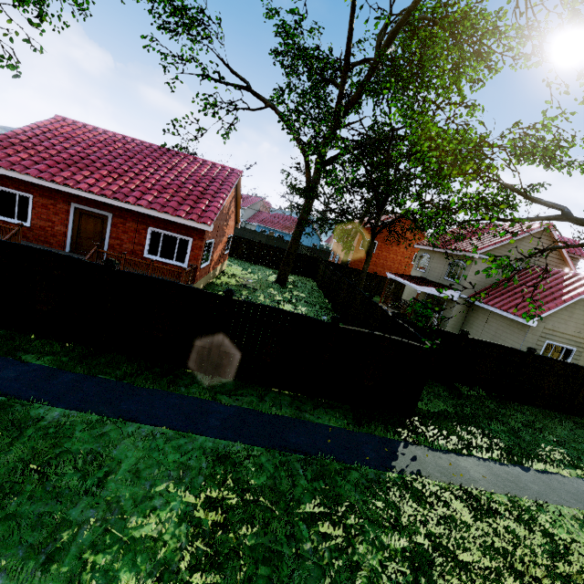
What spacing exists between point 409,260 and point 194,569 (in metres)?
37.2

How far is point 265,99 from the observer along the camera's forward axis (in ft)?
63.0

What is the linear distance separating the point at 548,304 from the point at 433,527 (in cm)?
1608

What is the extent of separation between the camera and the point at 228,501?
5027 millimetres

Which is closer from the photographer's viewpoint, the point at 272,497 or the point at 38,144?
the point at 272,497

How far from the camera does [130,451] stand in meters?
5.42

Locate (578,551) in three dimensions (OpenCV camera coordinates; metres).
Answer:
(5.95, 5.38, 6.05)

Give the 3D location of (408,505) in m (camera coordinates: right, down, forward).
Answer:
(2.32, 4.24, 5.82)

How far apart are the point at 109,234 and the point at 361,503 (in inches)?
554

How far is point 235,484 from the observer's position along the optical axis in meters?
5.36

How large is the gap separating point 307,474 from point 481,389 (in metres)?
10.2

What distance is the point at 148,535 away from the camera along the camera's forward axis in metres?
4.25

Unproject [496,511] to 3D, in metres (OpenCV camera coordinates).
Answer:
(4.47, 4.79, 6.38)

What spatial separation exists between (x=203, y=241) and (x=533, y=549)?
14104 mm

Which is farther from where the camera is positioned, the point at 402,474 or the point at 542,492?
the point at 542,492

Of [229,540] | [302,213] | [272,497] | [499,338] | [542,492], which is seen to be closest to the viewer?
[229,540]

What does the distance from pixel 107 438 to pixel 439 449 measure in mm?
8156

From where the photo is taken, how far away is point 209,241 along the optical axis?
585 inches

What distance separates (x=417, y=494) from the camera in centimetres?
626

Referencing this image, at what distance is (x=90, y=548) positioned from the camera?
392 cm

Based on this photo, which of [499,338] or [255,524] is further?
[499,338]

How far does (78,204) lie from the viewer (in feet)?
42.5

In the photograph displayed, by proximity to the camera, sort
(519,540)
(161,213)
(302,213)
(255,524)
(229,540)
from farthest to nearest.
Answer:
(302,213) > (161,213) > (519,540) > (255,524) > (229,540)
